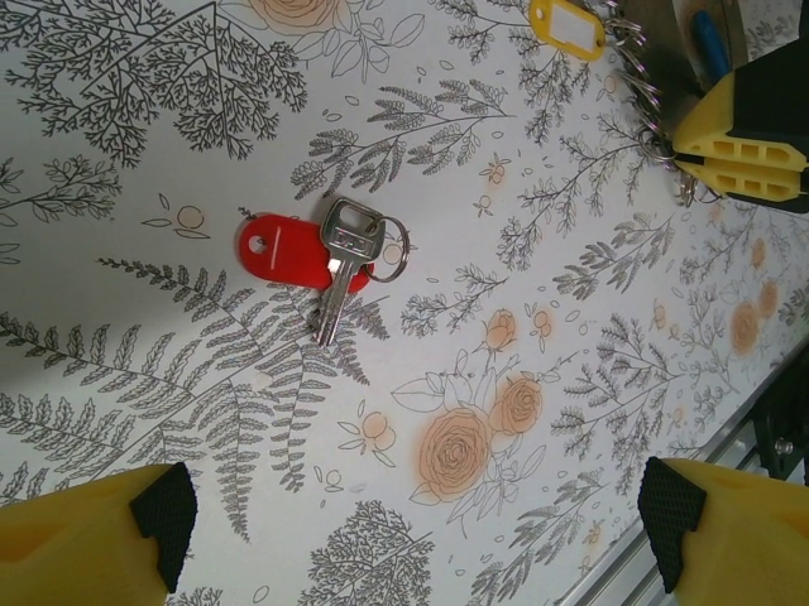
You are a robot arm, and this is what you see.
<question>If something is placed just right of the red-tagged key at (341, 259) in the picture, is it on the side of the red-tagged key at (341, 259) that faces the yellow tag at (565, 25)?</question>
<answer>yes</answer>
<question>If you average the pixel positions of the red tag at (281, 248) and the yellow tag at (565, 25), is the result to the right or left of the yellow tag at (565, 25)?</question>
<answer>left</answer>
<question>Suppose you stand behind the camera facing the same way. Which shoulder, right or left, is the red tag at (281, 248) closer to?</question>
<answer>left</answer>
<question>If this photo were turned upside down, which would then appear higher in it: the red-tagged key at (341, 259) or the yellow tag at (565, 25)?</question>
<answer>the red-tagged key</answer>
